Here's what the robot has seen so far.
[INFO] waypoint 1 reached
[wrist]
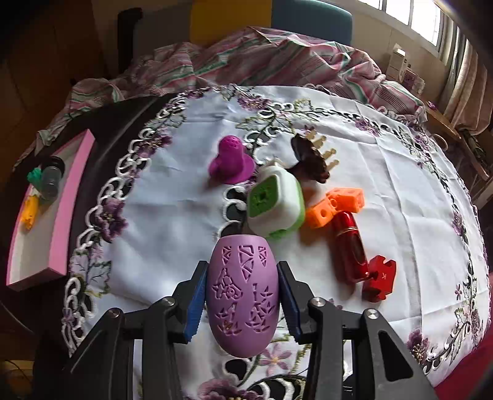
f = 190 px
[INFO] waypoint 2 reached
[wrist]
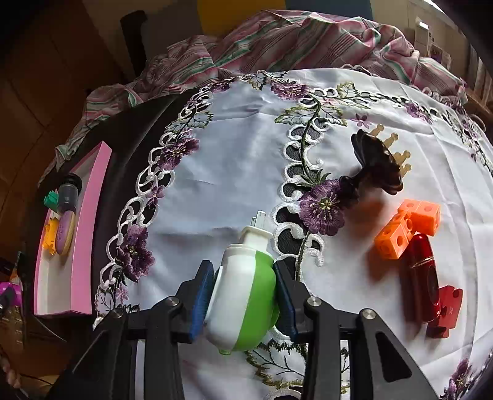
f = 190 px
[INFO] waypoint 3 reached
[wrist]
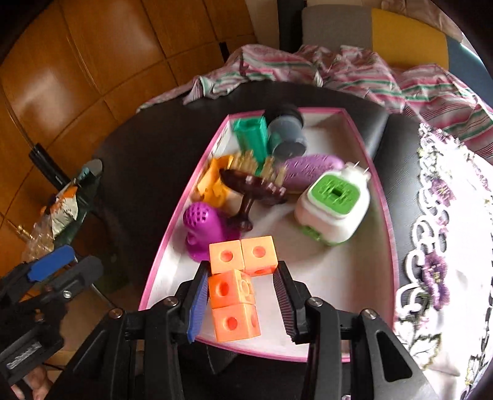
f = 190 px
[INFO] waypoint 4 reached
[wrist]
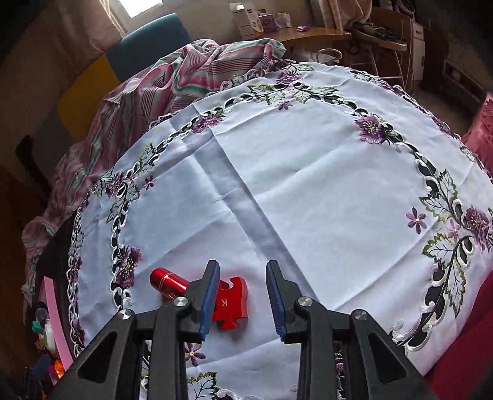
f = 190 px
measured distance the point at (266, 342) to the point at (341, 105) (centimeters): 34
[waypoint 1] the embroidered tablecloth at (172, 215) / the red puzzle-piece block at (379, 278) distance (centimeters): 22
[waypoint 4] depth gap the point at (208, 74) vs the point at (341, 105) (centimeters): 11
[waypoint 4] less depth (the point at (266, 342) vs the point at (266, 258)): point at (266, 342)
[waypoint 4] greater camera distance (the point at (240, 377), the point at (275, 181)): point at (275, 181)
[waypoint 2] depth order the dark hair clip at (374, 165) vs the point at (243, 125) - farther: point at (243, 125)
